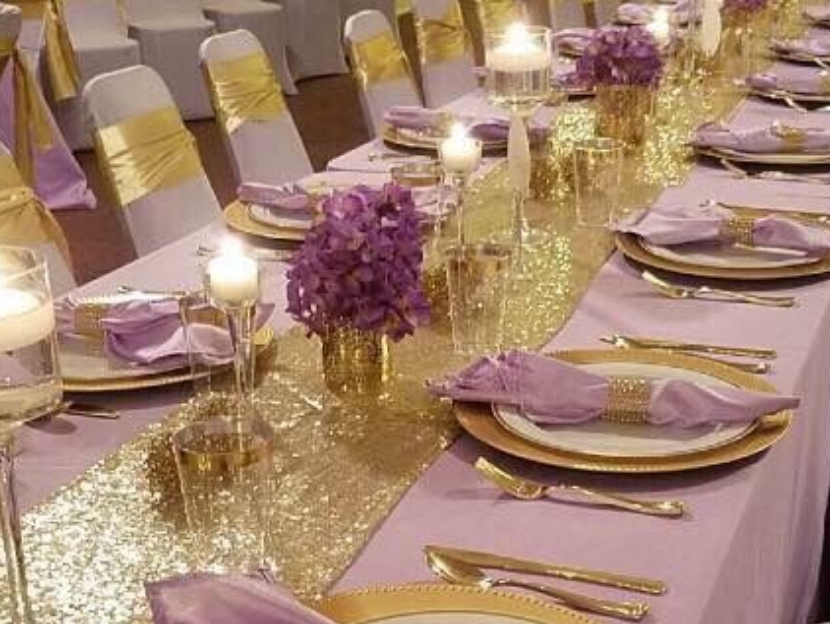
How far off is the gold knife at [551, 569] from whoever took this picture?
About 171.9 centimeters.
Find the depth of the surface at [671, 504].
About 184.9 centimeters.
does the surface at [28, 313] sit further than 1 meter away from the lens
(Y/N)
Y.
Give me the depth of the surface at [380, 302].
About 205.7 centimeters.
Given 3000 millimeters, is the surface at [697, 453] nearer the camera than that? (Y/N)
Y.
